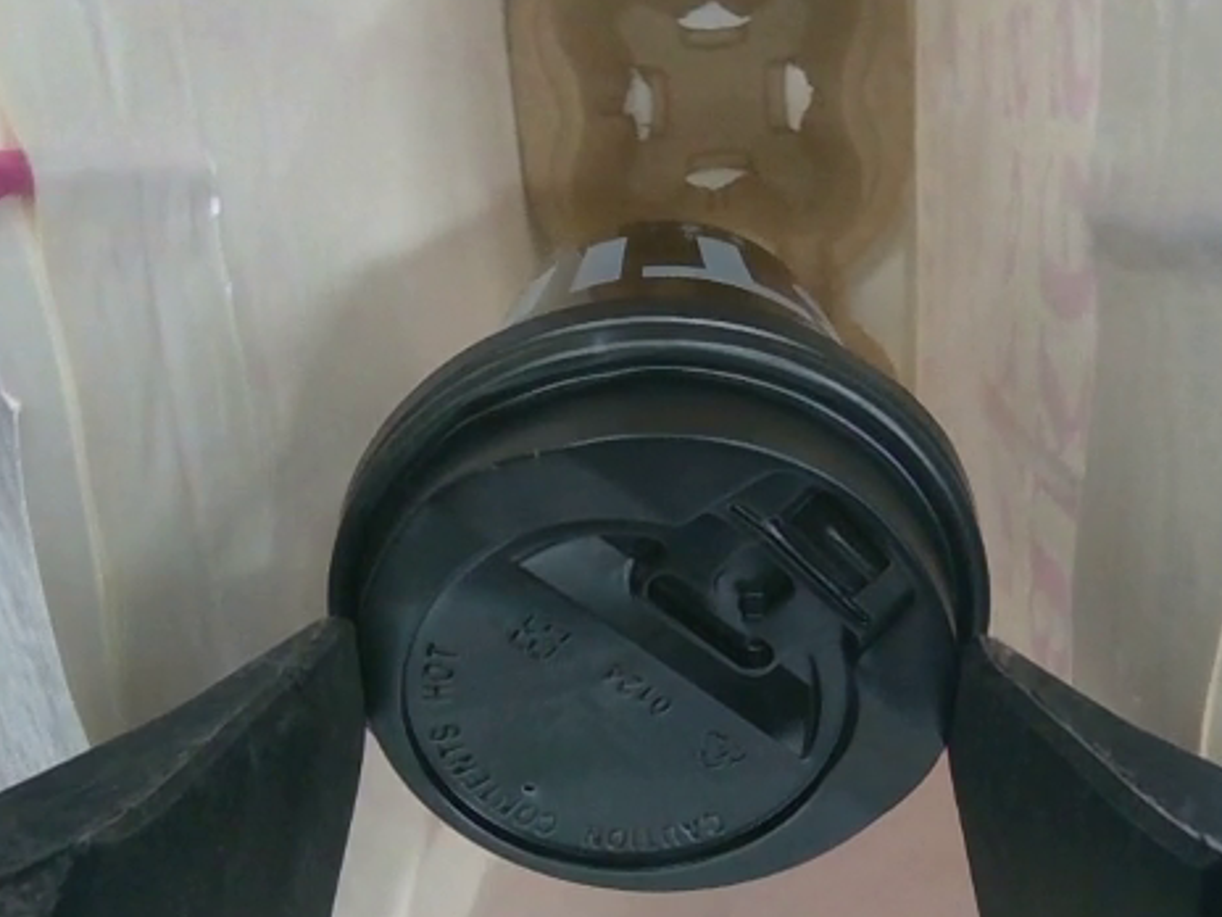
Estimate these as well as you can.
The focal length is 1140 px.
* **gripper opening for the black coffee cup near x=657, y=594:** 0.083m.
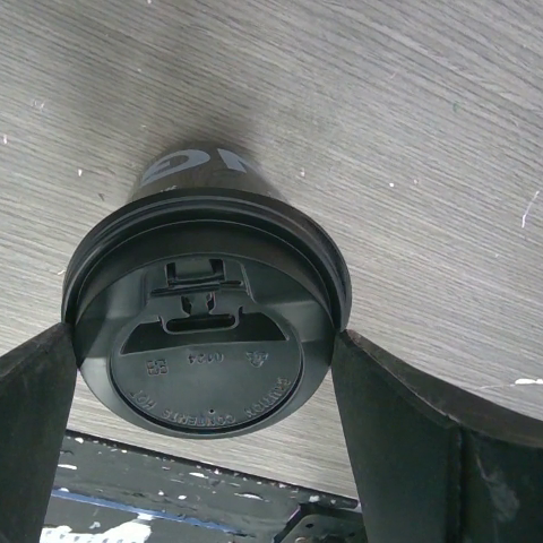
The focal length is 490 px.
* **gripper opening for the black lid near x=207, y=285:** 0.082m.
